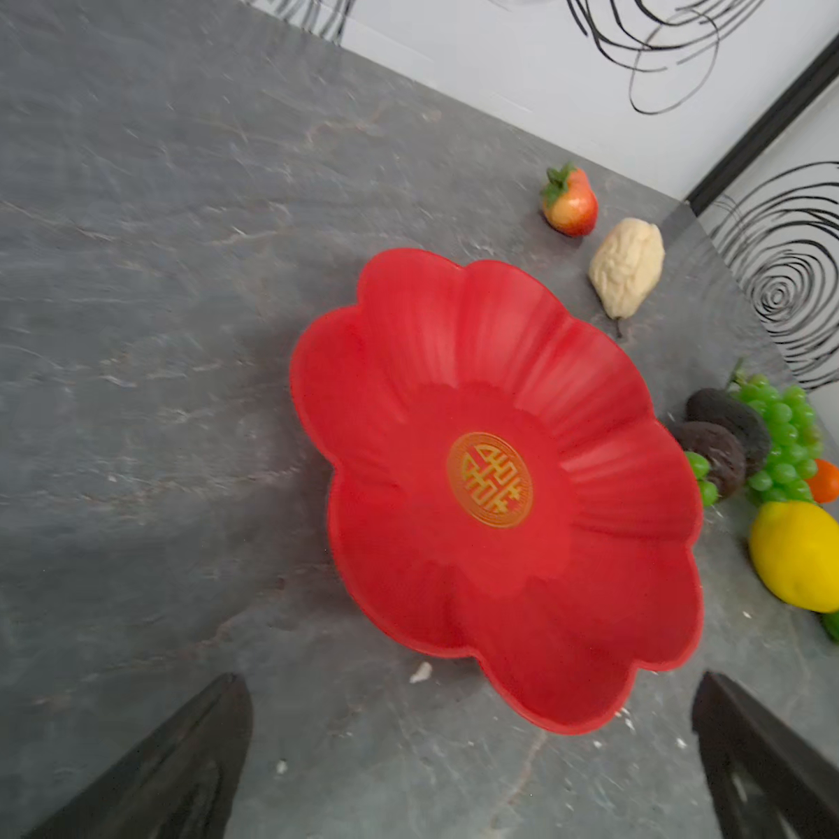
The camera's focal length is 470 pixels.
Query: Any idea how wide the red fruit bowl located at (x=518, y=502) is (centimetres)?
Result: about 23.8 cm
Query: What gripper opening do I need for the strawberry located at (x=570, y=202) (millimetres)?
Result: about 52 mm
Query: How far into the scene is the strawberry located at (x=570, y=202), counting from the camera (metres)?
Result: about 0.464 m
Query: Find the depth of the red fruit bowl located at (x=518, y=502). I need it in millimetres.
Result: about 292 mm
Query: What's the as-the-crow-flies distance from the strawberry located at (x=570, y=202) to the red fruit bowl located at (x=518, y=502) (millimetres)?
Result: about 312 mm
